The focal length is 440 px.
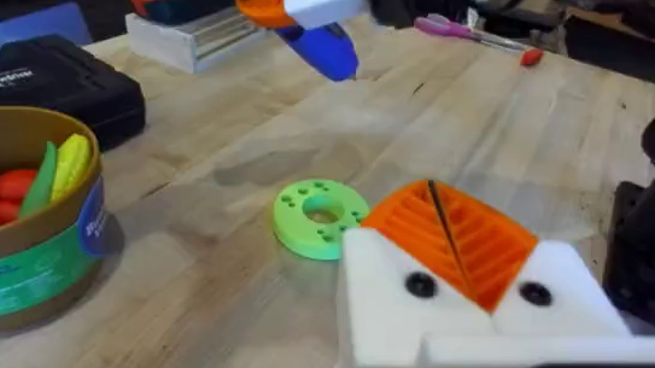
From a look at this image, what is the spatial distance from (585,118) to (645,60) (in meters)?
1.199

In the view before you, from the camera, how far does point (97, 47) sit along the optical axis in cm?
62.3

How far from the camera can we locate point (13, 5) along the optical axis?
2649 mm

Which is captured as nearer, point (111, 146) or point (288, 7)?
point (288, 7)

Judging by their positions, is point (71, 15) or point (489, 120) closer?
point (489, 120)

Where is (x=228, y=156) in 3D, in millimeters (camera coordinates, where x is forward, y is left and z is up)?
(465, 105, 30)

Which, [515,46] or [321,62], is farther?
[515,46]

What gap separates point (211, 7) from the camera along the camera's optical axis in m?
0.623

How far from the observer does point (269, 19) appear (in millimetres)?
296

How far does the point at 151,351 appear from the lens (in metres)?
0.291

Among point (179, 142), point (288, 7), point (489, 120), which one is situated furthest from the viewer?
point (489, 120)

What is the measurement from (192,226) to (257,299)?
0.316ft

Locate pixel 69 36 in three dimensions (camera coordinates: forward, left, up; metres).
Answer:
(1.447, 0.858, 0.489)

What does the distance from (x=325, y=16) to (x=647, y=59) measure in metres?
1.704

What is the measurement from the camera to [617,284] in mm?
377

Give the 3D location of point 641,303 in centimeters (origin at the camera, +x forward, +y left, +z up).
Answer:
(36.5, -25.9, -9.8)

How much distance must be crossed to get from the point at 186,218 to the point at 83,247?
0.107m

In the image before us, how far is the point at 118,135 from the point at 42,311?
21.2 cm

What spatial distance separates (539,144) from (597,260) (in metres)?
0.198

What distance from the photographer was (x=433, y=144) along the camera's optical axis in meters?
0.535

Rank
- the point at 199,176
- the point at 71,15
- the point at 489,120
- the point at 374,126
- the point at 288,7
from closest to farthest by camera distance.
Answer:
1. the point at 288,7
2. the point at 199,176
3. the point at 374,126
4. the point at 489,120
5. the point at 71,15

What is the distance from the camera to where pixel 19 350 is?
0.280 m

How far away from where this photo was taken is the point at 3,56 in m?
0.450
